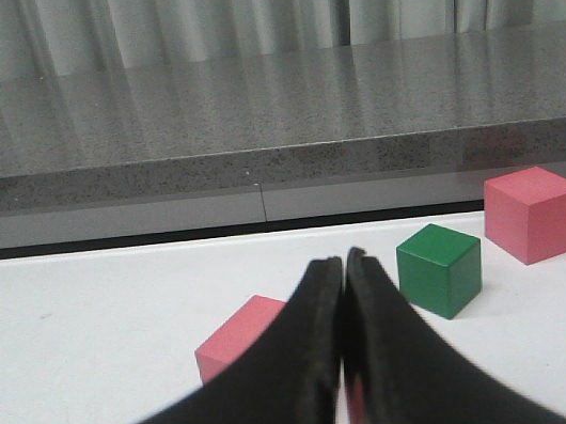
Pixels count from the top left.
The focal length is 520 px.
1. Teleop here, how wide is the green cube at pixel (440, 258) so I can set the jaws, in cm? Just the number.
6.6
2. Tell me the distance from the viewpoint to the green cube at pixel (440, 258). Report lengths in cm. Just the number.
39.6
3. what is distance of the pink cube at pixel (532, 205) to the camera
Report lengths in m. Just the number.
0.439
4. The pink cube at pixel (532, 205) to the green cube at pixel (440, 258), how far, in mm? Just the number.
102
